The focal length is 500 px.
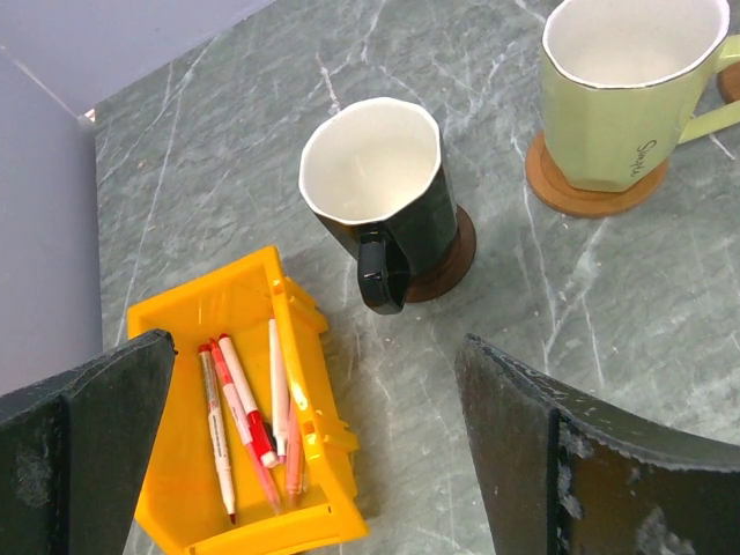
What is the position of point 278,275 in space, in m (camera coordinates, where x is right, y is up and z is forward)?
(-0.058, 0.001, 0.312)

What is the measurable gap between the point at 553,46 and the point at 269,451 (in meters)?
0.301

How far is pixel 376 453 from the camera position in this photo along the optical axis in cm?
32.9

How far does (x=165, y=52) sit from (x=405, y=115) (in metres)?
0.431

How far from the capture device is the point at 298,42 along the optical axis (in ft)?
1.719

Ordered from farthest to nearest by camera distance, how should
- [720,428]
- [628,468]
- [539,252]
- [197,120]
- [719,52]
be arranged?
1. [197,120]
2. [539,252]
3. [720,428]
4. [719,52]
5. [628,468]

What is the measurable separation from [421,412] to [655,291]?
0.164 metres

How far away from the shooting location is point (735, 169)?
33.9 centimetres

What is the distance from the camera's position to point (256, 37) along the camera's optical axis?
1.800 feet

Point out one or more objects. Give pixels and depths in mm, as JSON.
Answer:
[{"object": "dark brown cup", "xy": [375, 184], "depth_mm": 313}, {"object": "orange coaster", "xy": [564, 191], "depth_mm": 356}, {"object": "yellow bin", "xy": [189, 324], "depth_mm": 361}, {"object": "dark coaster", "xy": [454, 250], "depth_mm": 348}]

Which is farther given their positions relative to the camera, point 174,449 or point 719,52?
point 174,449

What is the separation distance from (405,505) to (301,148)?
0.314m

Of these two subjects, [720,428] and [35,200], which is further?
[35,200]

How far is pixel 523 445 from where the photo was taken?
0.324ft

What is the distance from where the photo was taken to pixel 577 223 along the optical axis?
354 millimetres

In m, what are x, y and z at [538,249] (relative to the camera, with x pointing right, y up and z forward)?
(0.116, 0.020, 0.355)

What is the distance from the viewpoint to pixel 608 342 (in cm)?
31.7

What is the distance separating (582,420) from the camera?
0.083 metres
